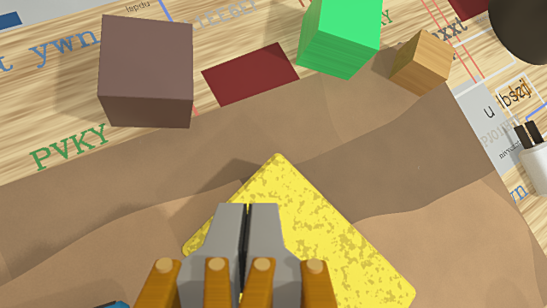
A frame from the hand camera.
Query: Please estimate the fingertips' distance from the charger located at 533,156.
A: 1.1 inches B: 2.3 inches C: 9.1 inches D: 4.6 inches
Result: C
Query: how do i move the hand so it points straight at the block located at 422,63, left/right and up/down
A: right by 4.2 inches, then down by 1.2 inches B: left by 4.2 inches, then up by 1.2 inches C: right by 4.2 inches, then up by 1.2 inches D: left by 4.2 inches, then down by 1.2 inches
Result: C
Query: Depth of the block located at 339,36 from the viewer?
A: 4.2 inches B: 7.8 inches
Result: B
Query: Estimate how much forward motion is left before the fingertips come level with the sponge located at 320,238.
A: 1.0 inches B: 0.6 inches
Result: A
